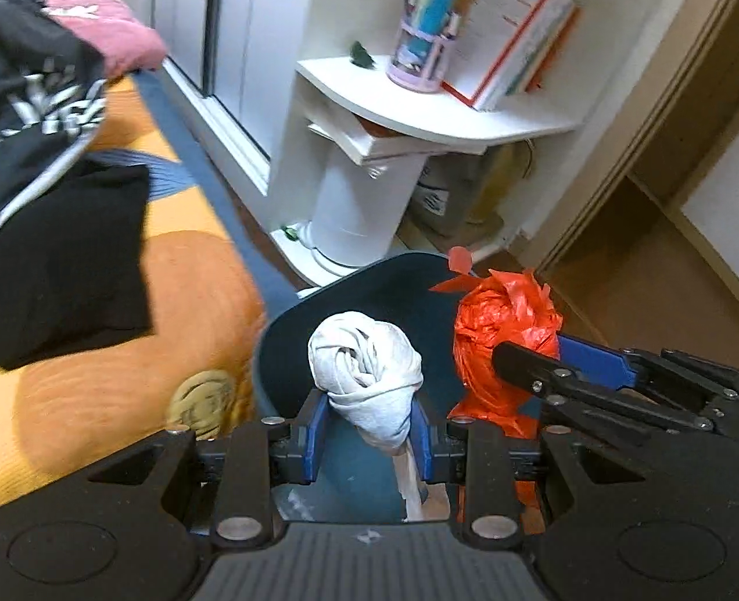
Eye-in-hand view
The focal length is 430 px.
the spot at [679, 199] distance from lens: 1568 mm
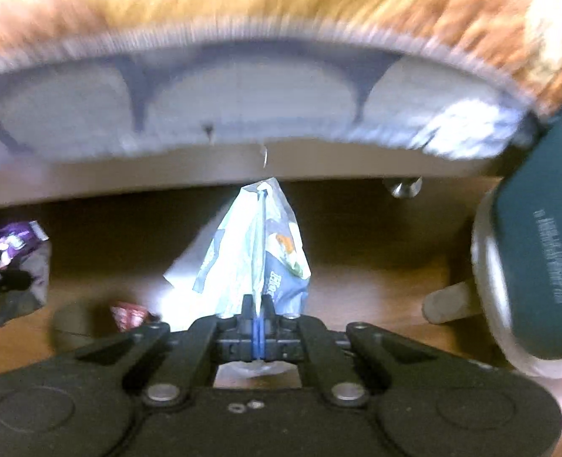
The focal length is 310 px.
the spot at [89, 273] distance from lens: 381 mm
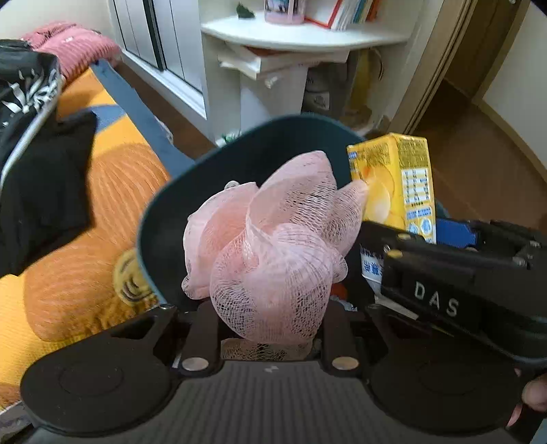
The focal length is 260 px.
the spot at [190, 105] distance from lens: 782 mm
